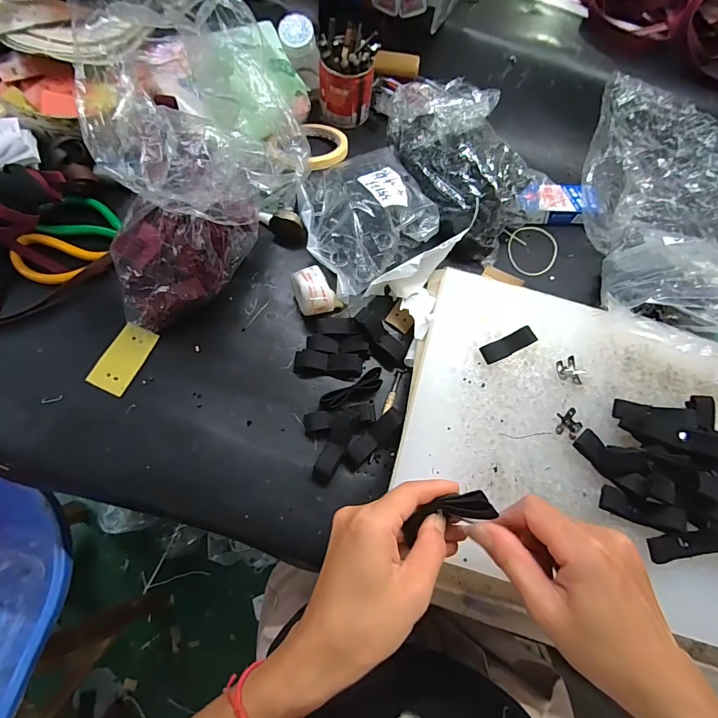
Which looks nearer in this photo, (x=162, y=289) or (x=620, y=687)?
(x=620, y=687)

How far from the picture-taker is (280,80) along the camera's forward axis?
43.1cm

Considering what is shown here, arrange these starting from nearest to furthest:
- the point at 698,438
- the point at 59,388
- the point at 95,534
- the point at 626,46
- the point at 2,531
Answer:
the point at 698,438, the point at 59,388, the point at 626,46, the point at 2,531, the point at 95,534

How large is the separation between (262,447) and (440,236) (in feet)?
0.959

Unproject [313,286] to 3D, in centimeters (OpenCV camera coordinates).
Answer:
(-4.4, -7.0, 37.2)

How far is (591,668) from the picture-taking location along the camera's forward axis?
20.0 centimetres

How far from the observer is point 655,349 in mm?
378

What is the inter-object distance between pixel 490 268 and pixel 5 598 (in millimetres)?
754

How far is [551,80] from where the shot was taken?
1.584 ft

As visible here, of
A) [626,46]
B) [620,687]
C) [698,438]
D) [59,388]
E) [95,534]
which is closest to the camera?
[620,687]

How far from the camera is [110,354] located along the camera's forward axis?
370 millimetres

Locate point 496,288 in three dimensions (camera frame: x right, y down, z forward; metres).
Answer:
(0.143, -0.073, 0.402)

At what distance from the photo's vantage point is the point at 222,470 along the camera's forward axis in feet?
1.133

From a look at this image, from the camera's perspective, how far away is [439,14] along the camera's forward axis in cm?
45.0

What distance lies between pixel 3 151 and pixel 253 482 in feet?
1.214

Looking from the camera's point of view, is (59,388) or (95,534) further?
(95,534)

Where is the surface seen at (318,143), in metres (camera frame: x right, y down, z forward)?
(-0.052, -0.273, 0.491)

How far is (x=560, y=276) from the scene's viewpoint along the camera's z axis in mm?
451

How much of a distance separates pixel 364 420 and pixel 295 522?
106 mm

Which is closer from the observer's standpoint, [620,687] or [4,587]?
[620,687]

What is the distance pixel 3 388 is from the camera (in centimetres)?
35.1

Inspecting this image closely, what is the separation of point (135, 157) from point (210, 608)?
966 mm

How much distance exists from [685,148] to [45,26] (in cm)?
71.5
